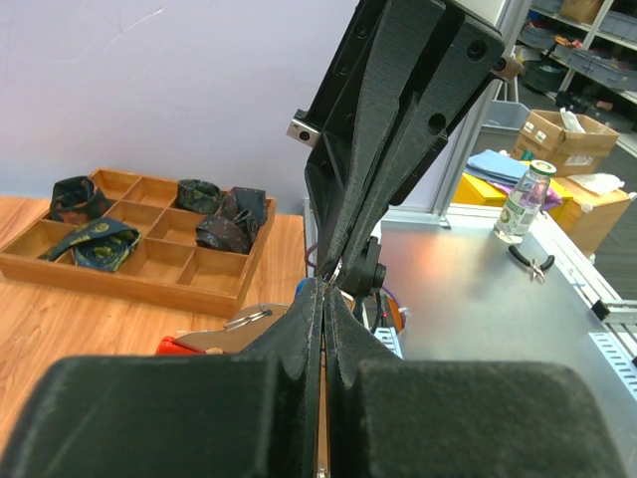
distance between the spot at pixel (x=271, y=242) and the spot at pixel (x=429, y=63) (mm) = 573
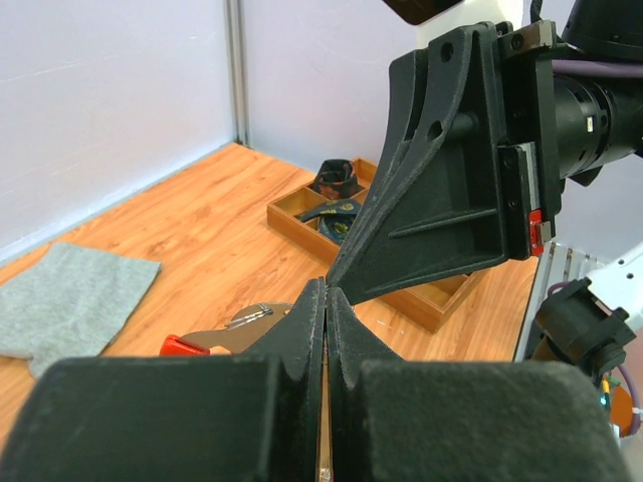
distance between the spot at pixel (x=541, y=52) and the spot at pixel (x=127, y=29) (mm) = 702
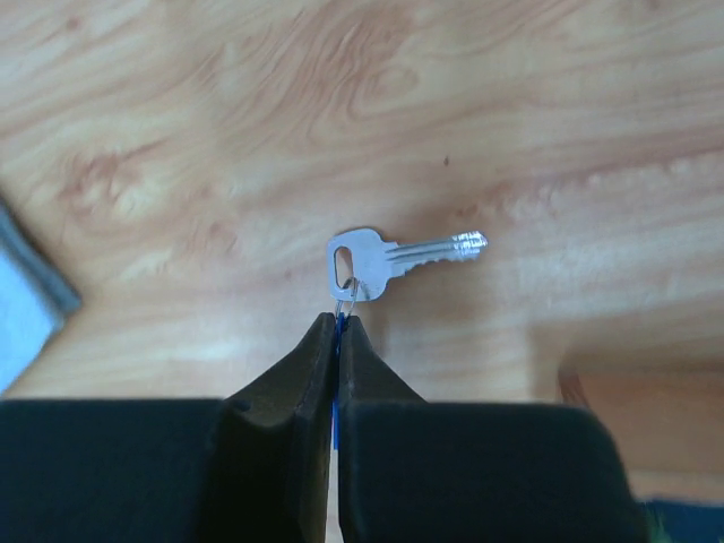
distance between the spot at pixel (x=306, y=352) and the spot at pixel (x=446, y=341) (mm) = 65
